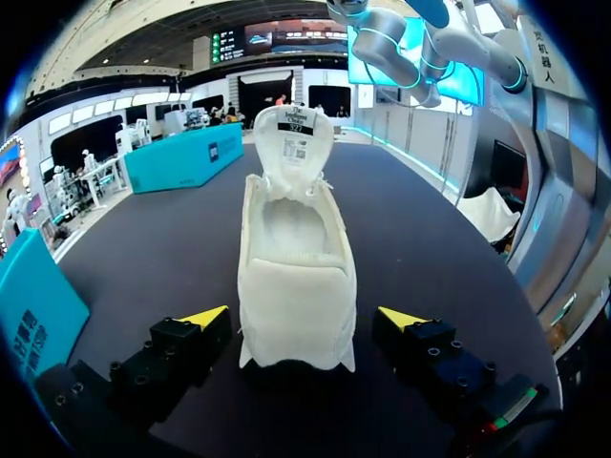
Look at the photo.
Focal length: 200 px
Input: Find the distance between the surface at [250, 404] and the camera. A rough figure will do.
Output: 11 cm
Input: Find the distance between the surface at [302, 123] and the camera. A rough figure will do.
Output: 16 cm
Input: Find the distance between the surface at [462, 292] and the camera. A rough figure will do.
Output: 19 cm
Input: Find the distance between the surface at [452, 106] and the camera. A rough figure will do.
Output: 230 cm
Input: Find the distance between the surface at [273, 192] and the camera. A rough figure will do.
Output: 19 cm
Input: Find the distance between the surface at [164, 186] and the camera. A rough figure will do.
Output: 47 cm
